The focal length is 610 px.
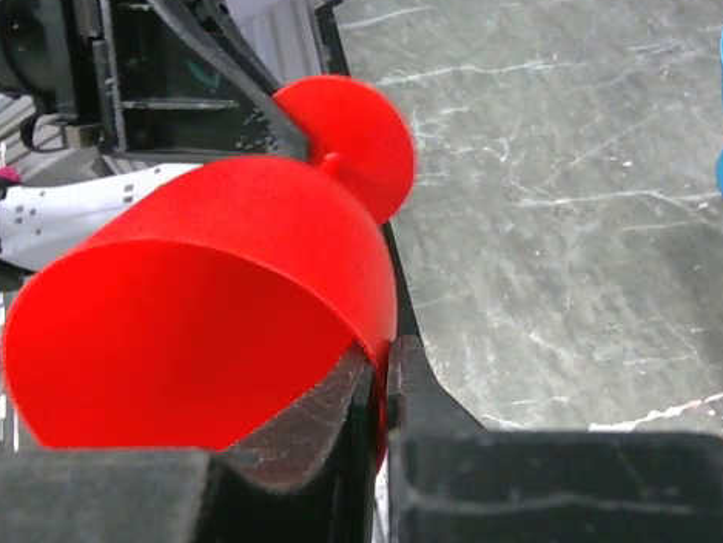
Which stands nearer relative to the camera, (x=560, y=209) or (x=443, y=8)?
(x=560, y=209)

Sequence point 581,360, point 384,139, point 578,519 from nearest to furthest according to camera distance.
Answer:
point 578,519 < point 384,139 < point 581,360

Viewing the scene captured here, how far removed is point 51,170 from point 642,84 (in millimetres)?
692

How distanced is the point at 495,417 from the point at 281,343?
331 millimetres

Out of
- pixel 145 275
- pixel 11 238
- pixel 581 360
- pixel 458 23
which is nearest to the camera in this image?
pixel 145 275

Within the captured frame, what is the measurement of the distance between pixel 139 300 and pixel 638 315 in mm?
386

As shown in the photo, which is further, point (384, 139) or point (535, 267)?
point (535, 267)

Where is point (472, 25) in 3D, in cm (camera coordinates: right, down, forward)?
(10.8, -23.8, 57.6)

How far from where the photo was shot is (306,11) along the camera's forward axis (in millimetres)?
680

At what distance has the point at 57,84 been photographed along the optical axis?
0.261 m

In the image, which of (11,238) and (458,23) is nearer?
(11,238)

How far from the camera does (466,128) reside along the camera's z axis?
55.2 centimetres

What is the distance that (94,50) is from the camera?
0.840 feet

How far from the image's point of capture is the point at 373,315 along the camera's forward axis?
12.9 cm

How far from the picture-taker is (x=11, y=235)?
0.524 metres

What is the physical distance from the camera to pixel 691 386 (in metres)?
0.413

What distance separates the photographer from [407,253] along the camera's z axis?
0.549 meters

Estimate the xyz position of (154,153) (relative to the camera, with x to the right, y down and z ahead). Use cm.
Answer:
(-9.0, -5.2, 27.2)

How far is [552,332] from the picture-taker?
470 millimetres

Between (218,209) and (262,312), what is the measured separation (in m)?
0.064

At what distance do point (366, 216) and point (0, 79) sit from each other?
227 millimetres

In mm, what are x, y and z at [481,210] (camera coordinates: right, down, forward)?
(106, -53, 524)

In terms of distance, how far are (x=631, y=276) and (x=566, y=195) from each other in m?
0.087
